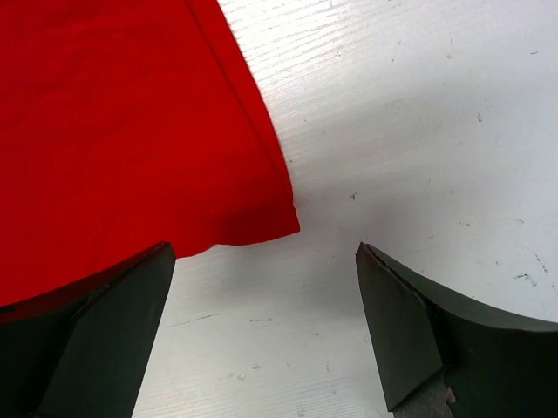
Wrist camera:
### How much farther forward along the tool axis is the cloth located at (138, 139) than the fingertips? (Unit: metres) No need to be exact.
0.07 m

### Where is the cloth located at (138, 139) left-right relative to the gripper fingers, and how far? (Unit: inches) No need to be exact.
Left: 3 in

